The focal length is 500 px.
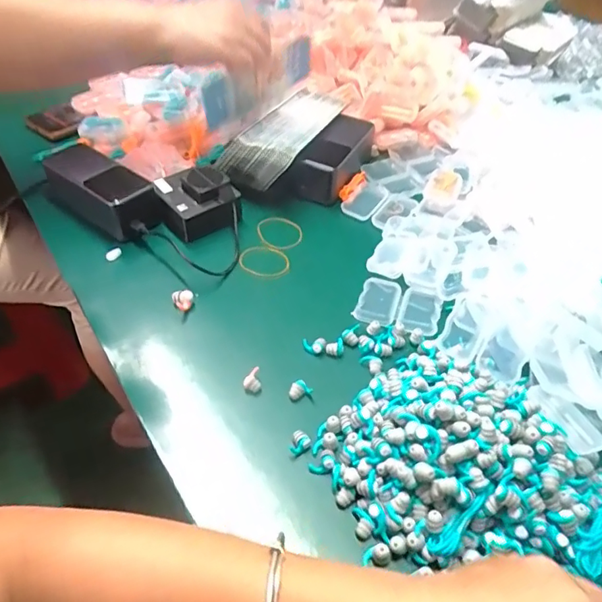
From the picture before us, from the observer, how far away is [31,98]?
1.875 ft

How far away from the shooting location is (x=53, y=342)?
1.54 m

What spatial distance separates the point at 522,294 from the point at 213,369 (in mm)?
268

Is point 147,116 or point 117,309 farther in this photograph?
point 147,116

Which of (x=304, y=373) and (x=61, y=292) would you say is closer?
(x=304, y=373)

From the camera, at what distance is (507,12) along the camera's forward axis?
2.452ft

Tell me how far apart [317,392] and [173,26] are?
0.36 m

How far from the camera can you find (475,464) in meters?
0.33

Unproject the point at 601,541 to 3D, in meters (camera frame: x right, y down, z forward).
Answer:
(0.188, 0.150, 0.316)

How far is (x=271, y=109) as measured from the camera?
603mm

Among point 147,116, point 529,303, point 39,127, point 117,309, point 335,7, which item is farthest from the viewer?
point 335,7

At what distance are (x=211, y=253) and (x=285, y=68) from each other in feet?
0.85

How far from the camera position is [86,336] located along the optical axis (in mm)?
982

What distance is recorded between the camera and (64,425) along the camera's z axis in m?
1.13

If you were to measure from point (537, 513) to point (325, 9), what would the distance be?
2.474 ft

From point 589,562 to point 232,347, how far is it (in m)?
0.29

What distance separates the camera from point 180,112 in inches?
23.85

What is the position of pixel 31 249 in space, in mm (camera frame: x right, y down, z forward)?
(-443, -84, 830)

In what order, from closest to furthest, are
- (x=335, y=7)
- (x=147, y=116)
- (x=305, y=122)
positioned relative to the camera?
1. (x=305, y=122)
2. (x=147, y=116)
3. (x=335, y=7)

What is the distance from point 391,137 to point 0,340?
1.33 meters

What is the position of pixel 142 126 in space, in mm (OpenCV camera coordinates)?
(-195, -215, 622)

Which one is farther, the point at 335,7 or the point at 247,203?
the point at 335,7

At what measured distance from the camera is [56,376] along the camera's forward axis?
156.6cm
